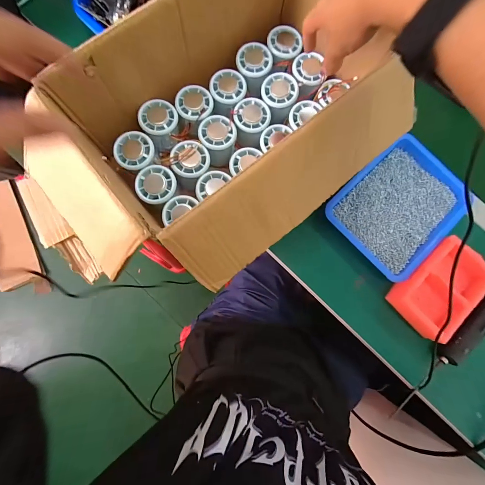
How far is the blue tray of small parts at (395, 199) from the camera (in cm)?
43.9
